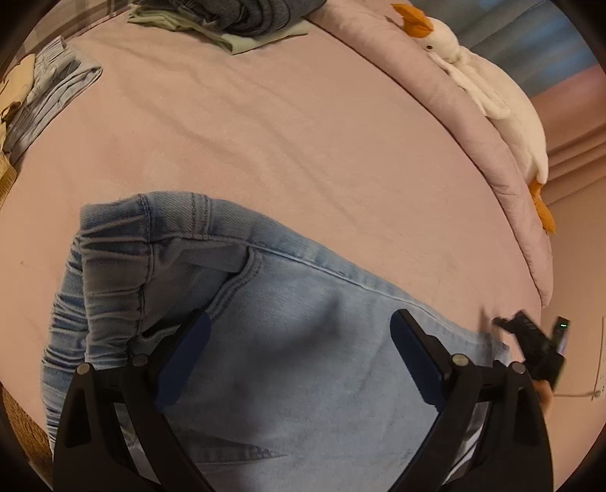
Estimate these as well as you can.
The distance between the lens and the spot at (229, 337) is 0.13 m.
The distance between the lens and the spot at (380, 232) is 0.21 m.
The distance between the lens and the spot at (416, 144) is 0.28 m.
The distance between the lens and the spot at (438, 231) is 0.25 m.
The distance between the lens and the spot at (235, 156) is 0.16 m.
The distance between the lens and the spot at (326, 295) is 0.15 m.
